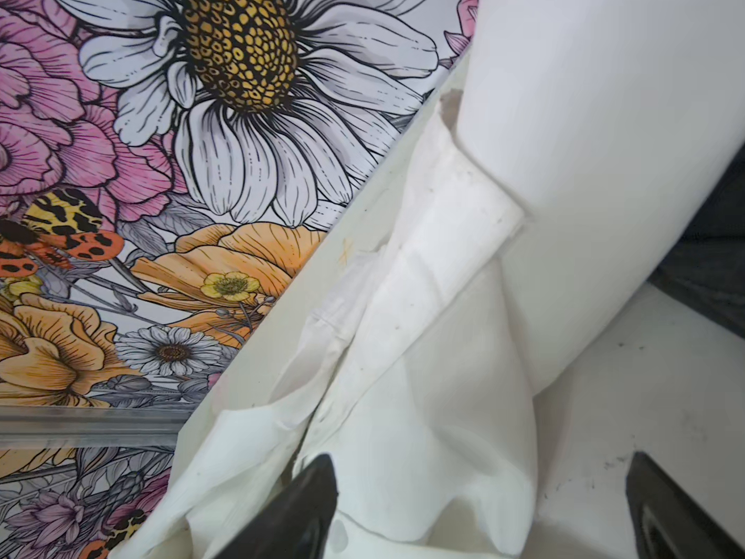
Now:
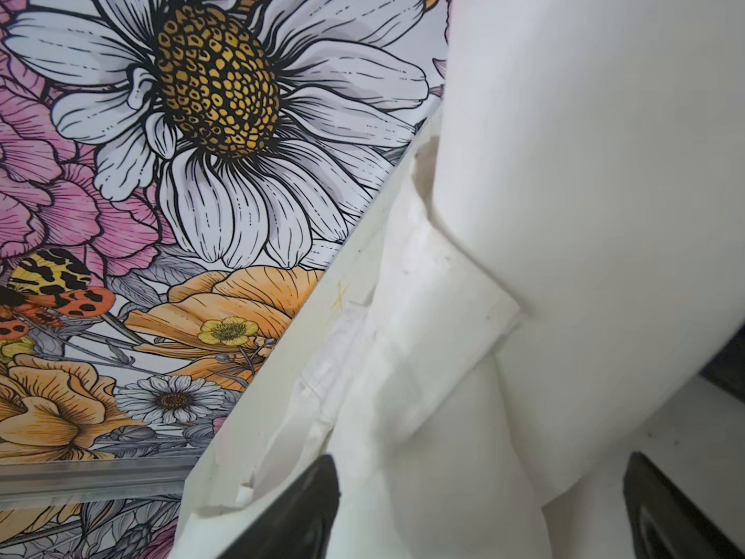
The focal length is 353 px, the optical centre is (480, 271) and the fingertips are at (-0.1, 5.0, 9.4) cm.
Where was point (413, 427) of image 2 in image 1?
[429, 320]
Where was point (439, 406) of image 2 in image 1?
[452, 302]
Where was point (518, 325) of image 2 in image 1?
[522, 227]
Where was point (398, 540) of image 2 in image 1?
[417, 415]
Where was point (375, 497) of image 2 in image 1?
[395, 382]
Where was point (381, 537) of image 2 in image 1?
[401, 414]
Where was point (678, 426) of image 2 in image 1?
[642, 334]
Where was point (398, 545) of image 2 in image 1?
[417, 419]
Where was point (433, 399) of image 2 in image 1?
[447, 295]
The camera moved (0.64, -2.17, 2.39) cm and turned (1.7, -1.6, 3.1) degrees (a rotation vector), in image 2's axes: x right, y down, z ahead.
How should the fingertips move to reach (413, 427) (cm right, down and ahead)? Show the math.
In image 1: (429, 320)
Lens distortion: small
With the camera's turn undone = (429, 320) rotated by (-1.7, 1.6, -3.1) degrees = (442, 333)
Shift in y = 333 - 427 = -94 px
Pixels from centre = 333 - 271 = 62 px
Depth = (focal length · move down - pixels from centre · move ahead) / shift = (353 · (-2.17) - 62 · 2.39) / (-94) = (-766.01 - 148.18) / (-94) = -914.19 / (-94) = 9.7 cm
Right of the camera ≈ -1.8 cm
Down from the camera ≈ 4.0 cm
Offset = (right, down, depth) - fingertips = (-1.8, 4.0, 9.7) - (-0.1, 5.0, 9.4) = (-1.7, -1.0, 0.3) cm
Between the fingers? maybe
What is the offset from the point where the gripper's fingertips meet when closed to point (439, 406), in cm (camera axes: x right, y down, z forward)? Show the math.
In image 1: (452, 302)
Lens distortion: small
With the camera's turn undone = (452, 302) rotated by (-1.7, 1.6, -3.1) degrees = (464, 314)
Shift in y = 314 - 406 = -92 px
Pixels from centre = 314 - 271 = 43 px
Depth = (focal length · move down - pixels from centre · move ahead) / shift = (353 · (-2.17) - 43 · 2.39) / (-92) = (-766.01 - 102.77) / (-92) = -868.78 / (-92) = 9.4 cm
Right of the camera ≈ -1.1 cm
Down from the camera ≈ 3.4 cm
Offset = (right, down, depth) - fingertips = (-1.1, 3.4, 9.4) - (-0.1, 5.0, 9.4) = (-1.0, -1.6, 0.0) cm
Between the fingers? maybe
